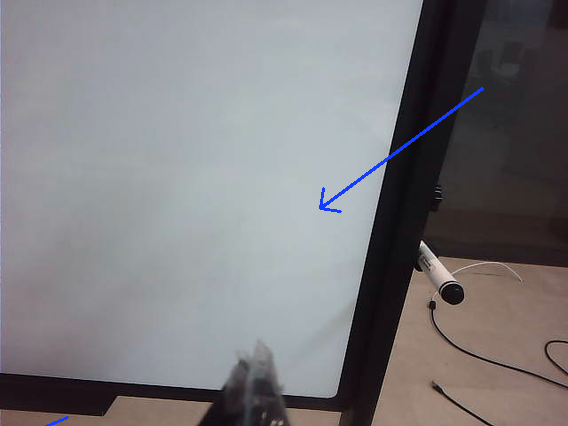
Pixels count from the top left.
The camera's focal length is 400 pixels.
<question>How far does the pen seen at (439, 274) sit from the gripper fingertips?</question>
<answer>About 22.8 centimeters.</answer>
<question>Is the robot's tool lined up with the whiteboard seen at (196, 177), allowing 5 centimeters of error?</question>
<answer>No</answer>
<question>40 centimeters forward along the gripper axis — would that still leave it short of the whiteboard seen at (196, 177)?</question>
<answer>No</answer>
